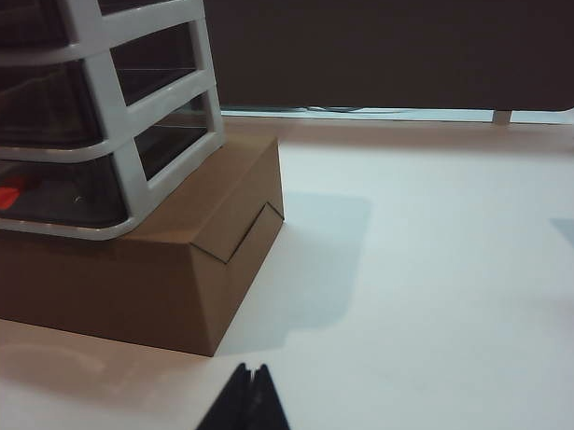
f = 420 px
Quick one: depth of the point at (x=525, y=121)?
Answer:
61 centimeters.
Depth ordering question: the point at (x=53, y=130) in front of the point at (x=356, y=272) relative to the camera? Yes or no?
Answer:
Yes.
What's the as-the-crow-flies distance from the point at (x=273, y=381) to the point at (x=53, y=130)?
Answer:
19 centimeters.
